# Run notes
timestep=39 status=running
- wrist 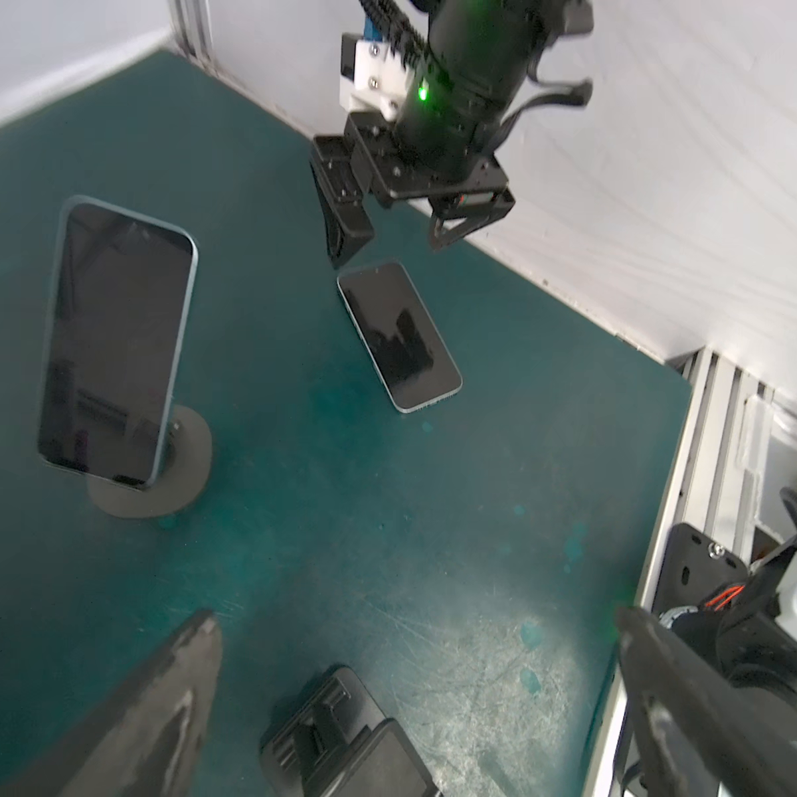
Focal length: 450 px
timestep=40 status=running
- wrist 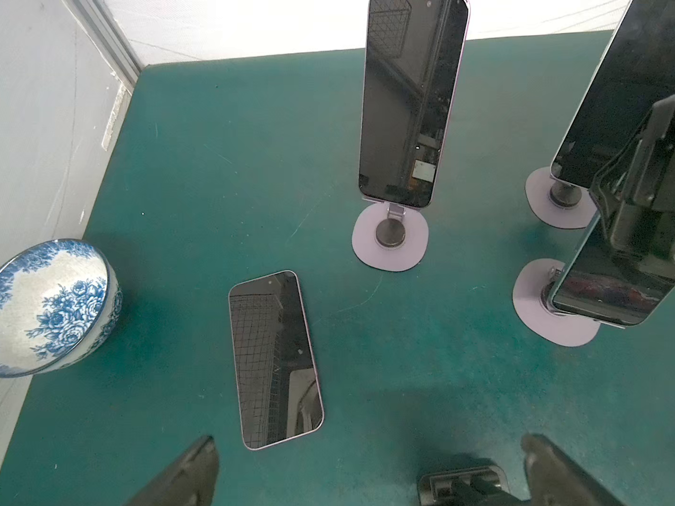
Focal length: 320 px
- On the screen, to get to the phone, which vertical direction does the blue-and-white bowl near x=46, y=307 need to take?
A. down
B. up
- A
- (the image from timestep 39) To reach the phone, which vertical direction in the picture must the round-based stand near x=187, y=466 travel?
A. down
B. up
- B
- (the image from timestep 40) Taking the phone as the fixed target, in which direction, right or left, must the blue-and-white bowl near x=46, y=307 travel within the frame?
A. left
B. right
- B
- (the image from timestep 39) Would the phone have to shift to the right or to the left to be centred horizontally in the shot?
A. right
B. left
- A
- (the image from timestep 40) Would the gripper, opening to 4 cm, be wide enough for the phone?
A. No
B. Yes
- A
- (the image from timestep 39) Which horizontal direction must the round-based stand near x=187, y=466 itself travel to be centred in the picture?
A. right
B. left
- A
